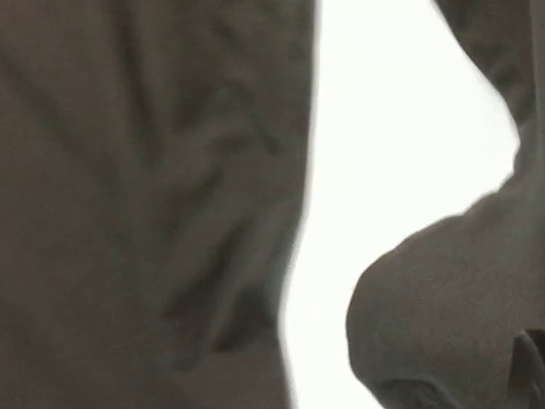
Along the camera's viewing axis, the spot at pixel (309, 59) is 28.5 centimeters out.
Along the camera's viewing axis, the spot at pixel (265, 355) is 28.2 centimeters out.
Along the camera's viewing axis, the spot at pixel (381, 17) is 28.0 centimeters out.
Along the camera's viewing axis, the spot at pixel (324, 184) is 28.1 centimeters out.
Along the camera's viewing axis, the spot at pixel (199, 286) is 28.6 centimeters out.
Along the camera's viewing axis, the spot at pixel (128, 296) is 28.8 centimeters out.
